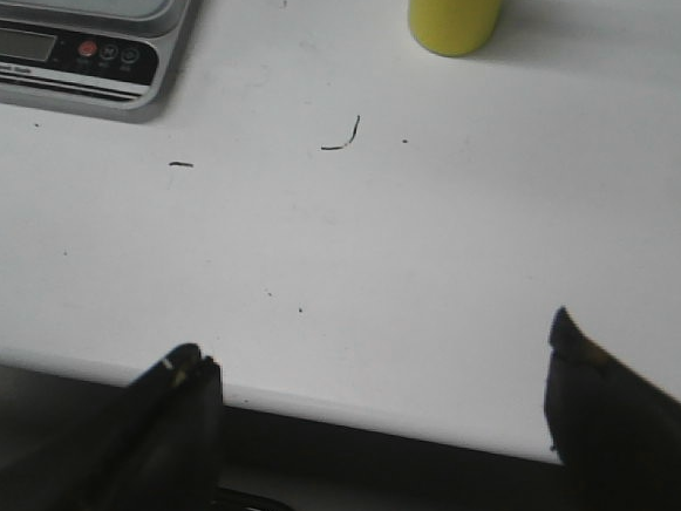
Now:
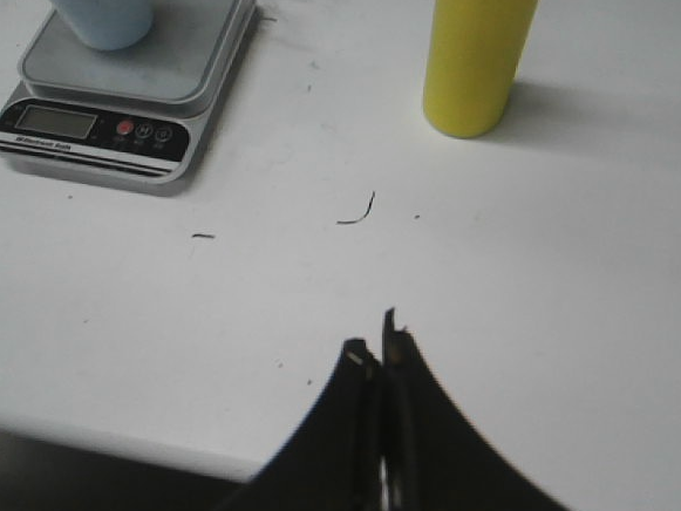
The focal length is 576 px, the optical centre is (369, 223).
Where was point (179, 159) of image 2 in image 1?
[149, 83]
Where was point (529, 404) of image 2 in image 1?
[518, 328]
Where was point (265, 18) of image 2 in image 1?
out of view
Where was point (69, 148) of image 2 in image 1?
[30, 72]
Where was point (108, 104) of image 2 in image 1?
[67, 23]
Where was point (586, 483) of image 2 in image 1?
hidden
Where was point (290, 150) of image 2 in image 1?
[268, 72]
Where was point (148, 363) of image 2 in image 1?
[130, 297]
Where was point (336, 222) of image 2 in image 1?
[320, 148]
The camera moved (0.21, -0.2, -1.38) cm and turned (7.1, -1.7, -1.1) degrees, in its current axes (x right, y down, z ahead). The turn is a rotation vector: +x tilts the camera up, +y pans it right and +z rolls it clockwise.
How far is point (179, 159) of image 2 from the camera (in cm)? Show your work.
Same point in image 1: (149, 83)
Lens distortion: small
With the camera's turn undone = (149, 83) rotated by (-7.1, 1.7, 1.1) degrees = (175, 154)
Parallax in y = 154 - 159 = -5 px, too small to triangulate
Depth by eye ≈ 40.4 cm
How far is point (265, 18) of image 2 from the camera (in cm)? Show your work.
Same point in image 1: out of view, so can't triangulate
Depth by eye ≈ 50.2 cm
